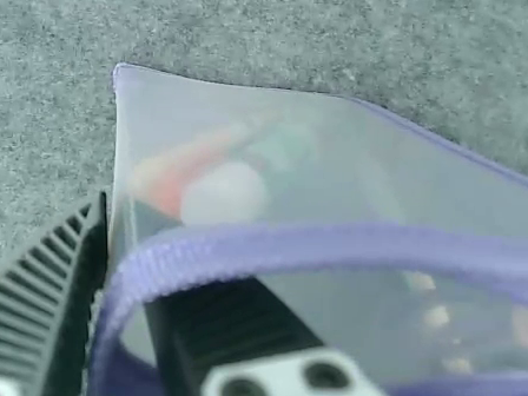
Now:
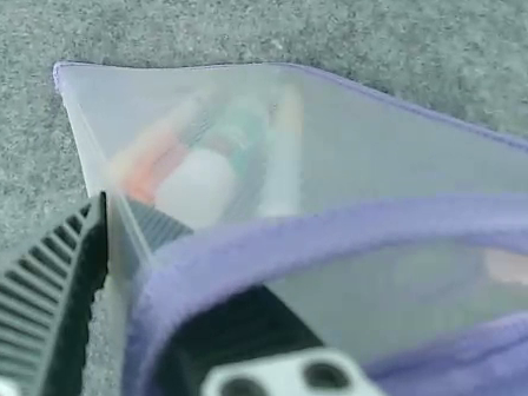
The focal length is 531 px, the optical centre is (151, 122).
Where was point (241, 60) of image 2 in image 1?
[309, 85]
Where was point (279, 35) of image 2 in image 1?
[352, 66]
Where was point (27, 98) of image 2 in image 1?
[94, 87]
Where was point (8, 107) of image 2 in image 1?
[74, 94]
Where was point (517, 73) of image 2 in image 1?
out of view
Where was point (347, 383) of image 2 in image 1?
on the gripper
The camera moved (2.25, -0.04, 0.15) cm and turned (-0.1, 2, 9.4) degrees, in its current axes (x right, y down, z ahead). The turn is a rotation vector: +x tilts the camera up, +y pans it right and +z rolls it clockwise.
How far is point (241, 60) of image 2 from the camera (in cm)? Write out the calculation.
Same point in image 1: (309, 85)
Lens distortion: small
Corrected for the turn = (309, 85) rotated by (0.1, -2, -9.4) degrees = (281, 61)
Disparity in x = 281 − 241 = 40 px
Pixels from centre = 281 − 151 = 130 px
Depth = (focal length × move right − pixels from centre × move ahead) ÷ disparity = (531 × 2.25 − 130 × 0.15) ÷ 40 = (1194.75 − 19.5) ÷ 40 = 1175.25 ÷ 40 = 29.4 cm
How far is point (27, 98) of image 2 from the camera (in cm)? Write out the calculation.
Same point in image 1: (94, 87)
Lens distortion: small
Corrected for the turn = (94, 87) rotated by (0.1, -2, -9.4) degrees = (70, 97)
Disparity in x = 70 − 27 = 43 px
Pixels from centre = 70 − 151 = -81 px
Depth = (focal length × move right − pixels from centre × move ahead) ÷ disparity = (531 × 2.25 − (-81) × 0.15) ÷ 43 = (1194.75 − (-12.15)) ÷ 43 = 1206.9 ÷ 43 = 28.1 cm
